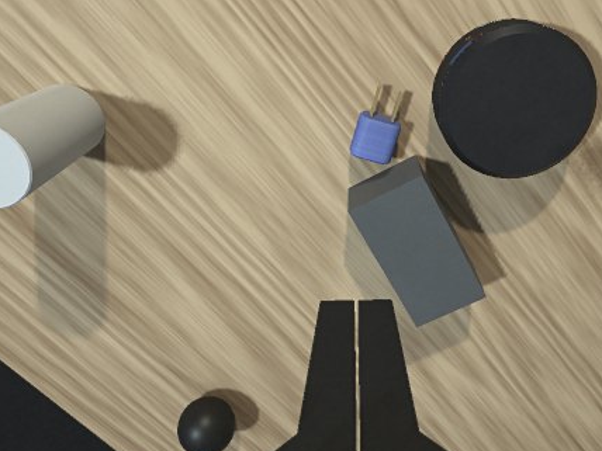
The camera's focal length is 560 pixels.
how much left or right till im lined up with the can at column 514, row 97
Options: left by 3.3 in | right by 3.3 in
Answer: right by 3.3 in
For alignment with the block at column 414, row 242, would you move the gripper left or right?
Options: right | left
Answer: right
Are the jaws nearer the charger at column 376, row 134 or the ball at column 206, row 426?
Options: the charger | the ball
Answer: the charger
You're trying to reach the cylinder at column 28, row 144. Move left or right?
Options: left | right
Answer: left
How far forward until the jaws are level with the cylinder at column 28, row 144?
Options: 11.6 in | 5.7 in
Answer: 5.7 in
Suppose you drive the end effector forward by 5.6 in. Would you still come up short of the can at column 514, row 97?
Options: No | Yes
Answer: Yes
